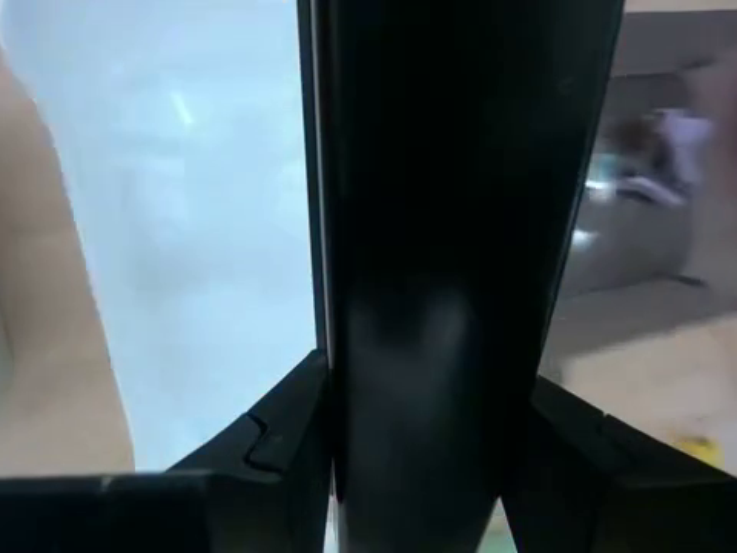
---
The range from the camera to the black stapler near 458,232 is 2.5 inches.
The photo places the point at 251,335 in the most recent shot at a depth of 9.1 inches.
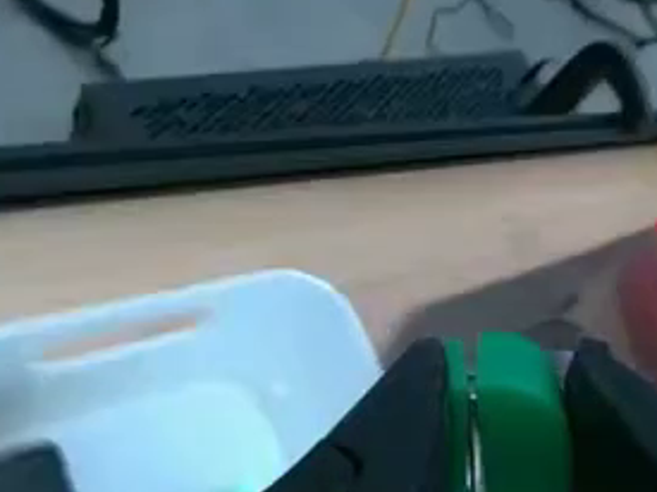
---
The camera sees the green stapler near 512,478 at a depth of 3.5 inches.
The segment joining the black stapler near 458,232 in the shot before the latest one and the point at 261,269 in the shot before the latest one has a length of 6.9 inches.
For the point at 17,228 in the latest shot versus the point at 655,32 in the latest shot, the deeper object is the point at 655,32 in the latest shot.
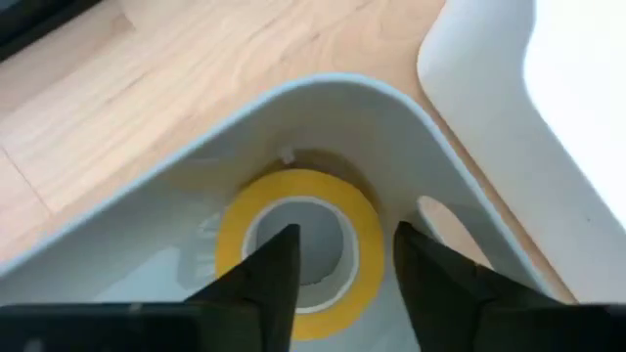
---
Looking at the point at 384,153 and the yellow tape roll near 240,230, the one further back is the yellow tape roll near 240,230.
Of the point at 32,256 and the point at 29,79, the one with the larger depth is the point at 29,79.
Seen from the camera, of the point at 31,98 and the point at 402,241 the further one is the point at 31,98.
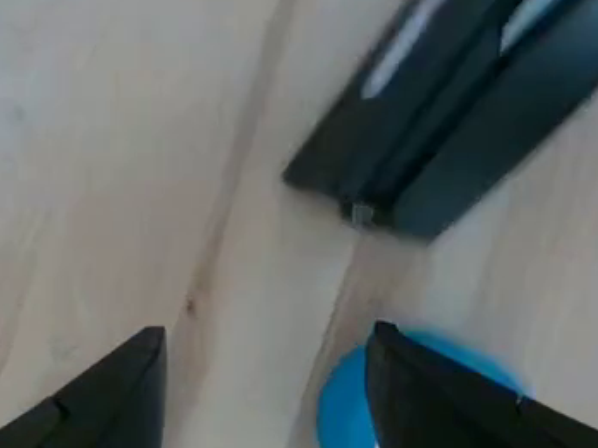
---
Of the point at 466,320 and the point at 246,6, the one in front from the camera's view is the point at 246,6.
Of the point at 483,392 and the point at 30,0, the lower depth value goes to the point at 483,392.
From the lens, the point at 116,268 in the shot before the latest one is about 4.7 inches away.
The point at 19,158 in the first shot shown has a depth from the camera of 7.5 inches.
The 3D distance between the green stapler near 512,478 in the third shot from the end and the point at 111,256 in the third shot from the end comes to 10.8 inches.
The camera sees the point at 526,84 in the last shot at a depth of 5.9 inches.
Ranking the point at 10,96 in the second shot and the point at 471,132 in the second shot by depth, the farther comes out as the point at 10,96 in the second shot.
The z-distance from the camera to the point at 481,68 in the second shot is 35.6 inches.
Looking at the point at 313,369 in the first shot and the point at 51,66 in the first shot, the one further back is the point at 51,66 in the first shot.
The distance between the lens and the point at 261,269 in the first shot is 9.0 inches.
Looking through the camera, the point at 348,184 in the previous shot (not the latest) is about 4.5 inches away.
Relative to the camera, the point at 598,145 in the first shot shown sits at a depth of 10.9 inches.
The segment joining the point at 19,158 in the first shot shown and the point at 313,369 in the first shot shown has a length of 6.8 inches.
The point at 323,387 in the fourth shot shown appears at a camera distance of 7.0 inches.
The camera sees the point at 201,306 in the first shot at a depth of 8.8 inches.
